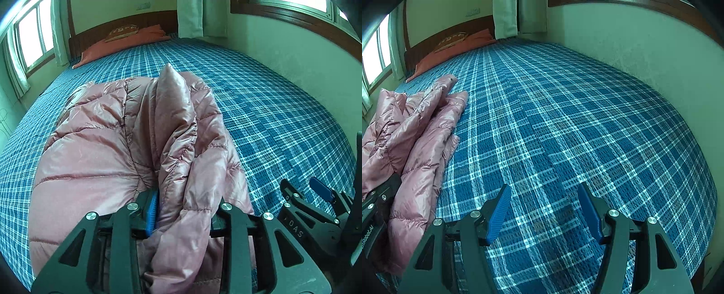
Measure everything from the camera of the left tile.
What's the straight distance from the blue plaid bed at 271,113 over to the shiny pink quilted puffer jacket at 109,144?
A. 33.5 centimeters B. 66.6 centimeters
A. 33.5 centimeters

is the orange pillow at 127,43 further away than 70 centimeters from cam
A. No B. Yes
B. Yes

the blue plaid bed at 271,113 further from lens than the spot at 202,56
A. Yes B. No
B. No

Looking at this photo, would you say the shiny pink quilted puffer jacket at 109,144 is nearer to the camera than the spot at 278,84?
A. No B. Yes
B. Yes

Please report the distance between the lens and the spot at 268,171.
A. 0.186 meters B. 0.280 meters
A. 0.186 meters

